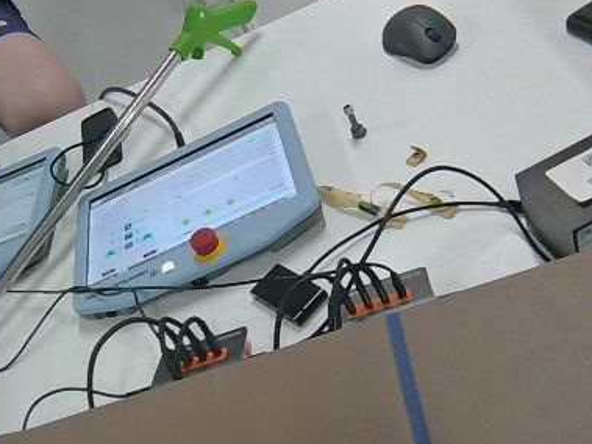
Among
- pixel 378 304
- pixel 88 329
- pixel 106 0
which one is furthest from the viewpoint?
pixel 106 0

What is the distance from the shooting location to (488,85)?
2.661 feet

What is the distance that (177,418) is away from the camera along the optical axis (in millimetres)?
519

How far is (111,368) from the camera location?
2.390 feet

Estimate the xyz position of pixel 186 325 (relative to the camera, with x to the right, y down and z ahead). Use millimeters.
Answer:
(-95, 90, 618)

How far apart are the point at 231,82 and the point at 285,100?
0.118 m

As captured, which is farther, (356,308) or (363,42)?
(363,42)

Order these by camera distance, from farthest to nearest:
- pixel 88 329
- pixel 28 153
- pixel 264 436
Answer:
1. pixel 28 153
2. pixel 88 329
3. pixel 264 436

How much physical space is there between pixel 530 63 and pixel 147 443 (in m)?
0.569

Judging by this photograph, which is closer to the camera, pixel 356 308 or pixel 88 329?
pixel 356 308

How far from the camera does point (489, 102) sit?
0.791 metres

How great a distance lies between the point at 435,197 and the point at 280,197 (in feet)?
0.517

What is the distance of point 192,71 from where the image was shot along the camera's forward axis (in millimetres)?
1090

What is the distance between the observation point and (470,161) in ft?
2.427

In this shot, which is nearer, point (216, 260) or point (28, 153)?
point (216, 260)

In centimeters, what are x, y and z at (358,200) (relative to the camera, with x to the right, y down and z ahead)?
(6.3, -2.1, 74.9)

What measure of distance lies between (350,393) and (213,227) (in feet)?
1.106

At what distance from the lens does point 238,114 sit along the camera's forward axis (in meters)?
0.964

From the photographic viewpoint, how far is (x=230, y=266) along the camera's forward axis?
2.419 feet

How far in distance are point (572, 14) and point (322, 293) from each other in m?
0.414

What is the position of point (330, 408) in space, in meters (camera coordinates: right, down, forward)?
(0.023, 0.124, 0.478)

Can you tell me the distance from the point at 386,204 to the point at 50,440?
0.391m

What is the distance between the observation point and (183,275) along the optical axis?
2.415 ft
